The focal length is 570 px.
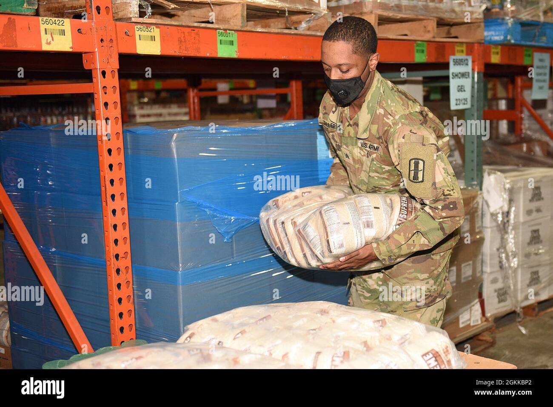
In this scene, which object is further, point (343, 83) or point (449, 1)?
point (449, 1)

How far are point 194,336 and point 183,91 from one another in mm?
9299

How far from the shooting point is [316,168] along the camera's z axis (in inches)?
120

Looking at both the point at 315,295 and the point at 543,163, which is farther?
the point at 543,163

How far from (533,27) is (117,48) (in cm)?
371

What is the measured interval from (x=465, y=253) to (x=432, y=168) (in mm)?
2088

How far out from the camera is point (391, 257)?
2.39m

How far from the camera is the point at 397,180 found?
104 inches

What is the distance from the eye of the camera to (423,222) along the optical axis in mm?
2352

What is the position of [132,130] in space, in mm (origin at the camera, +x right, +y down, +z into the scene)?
(-659, -333, 2588)

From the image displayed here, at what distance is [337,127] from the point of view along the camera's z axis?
2723 mm

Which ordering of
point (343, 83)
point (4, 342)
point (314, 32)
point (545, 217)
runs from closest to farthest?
point (343, 83)
point (314, 32)
point (4, 342)
point (545, 217)

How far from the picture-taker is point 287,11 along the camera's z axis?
9.53ft

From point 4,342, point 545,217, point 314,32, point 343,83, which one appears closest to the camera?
point 343,83

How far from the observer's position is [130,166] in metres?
2.62

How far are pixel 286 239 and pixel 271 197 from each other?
444mm

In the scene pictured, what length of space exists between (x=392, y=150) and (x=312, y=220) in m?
0.46

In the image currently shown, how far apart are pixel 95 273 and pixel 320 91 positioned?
8.98 m

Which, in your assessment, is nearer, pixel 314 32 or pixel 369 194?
pixel 369 194

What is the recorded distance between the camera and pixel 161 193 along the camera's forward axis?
251 centimetres

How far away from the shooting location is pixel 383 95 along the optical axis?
8.18 feet

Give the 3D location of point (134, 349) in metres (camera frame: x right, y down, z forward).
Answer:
(-0.42, 0.43, 1.69)

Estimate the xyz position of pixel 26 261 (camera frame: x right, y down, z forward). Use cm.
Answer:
(-140, 32, 318)
